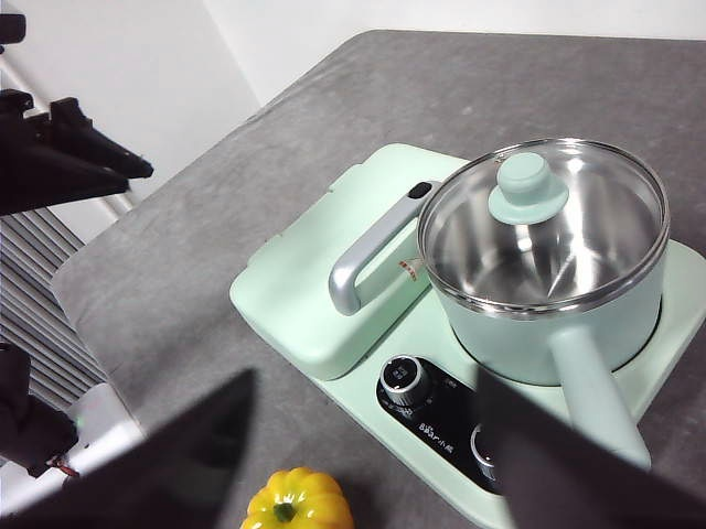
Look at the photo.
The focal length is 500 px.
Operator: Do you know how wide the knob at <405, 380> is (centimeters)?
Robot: 3.3
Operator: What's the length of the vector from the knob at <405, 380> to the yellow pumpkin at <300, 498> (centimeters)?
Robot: 11.1
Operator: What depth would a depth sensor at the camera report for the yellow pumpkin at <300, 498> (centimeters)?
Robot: 35.6
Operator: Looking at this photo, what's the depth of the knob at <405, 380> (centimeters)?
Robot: 36.5
